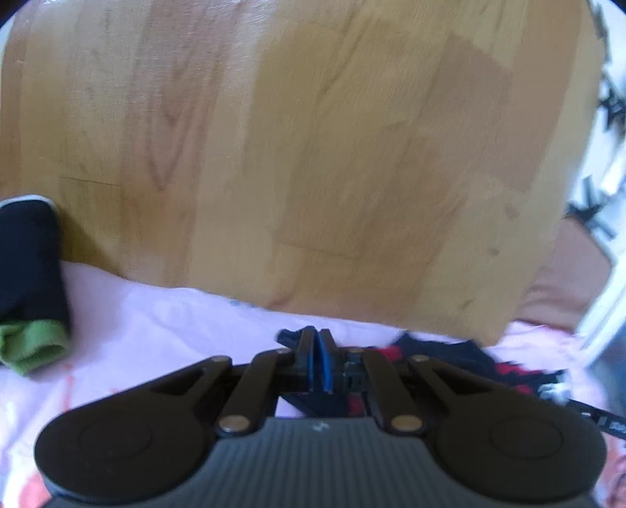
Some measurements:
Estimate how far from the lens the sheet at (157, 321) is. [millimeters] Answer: approximately 239 mm
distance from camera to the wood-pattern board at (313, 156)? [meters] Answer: approximately 0.250 m
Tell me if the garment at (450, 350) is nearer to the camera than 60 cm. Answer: yes
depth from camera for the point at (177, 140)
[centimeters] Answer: approximately 22.5 cm
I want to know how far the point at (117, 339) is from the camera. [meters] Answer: approximately 0.200 m
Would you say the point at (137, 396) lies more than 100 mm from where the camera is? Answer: no
